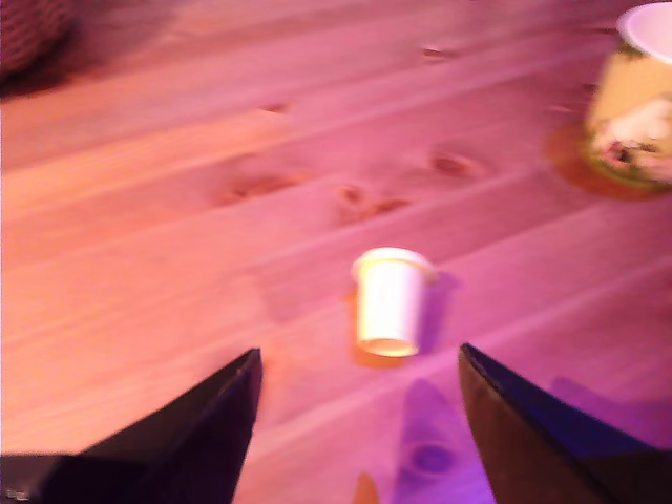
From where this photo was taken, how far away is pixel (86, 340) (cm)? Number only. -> 23.4
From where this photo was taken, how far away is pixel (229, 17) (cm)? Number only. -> 46.6
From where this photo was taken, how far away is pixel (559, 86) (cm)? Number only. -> 37.4
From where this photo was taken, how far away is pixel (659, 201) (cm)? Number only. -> 28.9
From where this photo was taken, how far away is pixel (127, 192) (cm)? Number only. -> 30.3
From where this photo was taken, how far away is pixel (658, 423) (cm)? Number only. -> 20.3
